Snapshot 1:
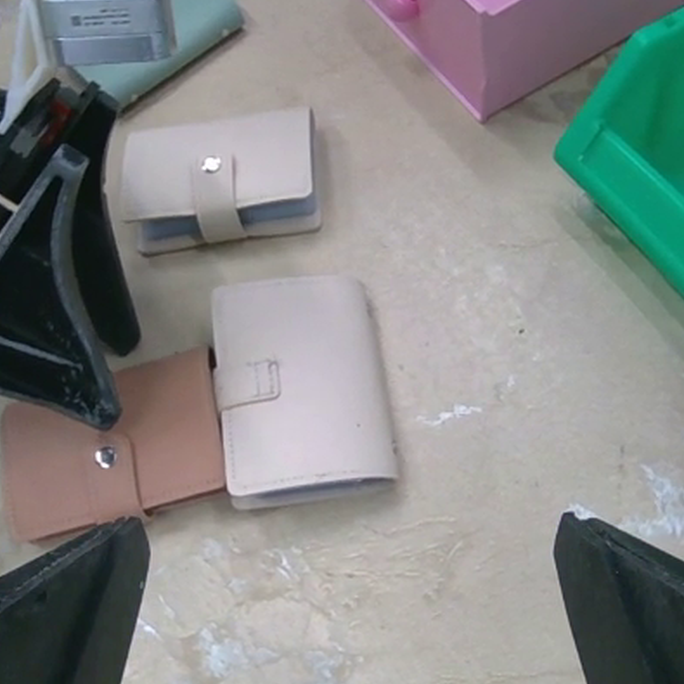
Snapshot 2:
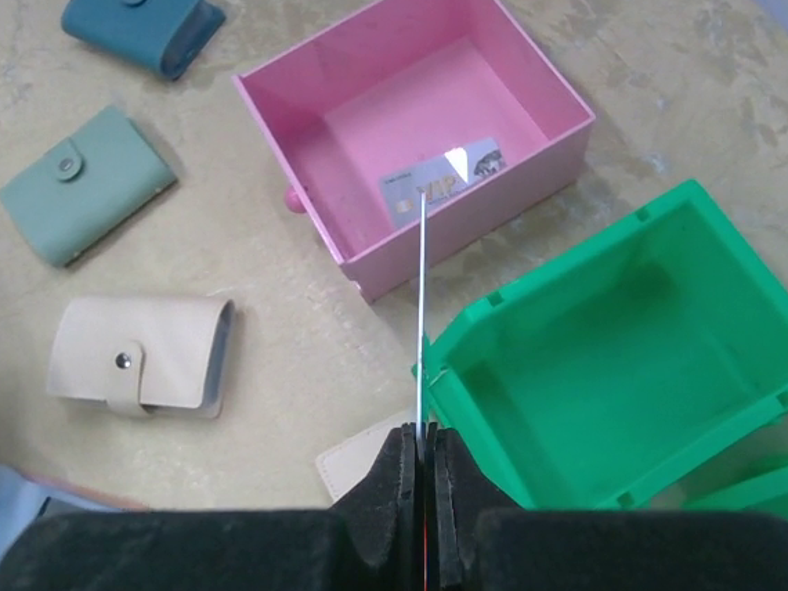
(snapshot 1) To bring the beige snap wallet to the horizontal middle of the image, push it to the right.
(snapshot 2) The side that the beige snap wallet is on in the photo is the left.
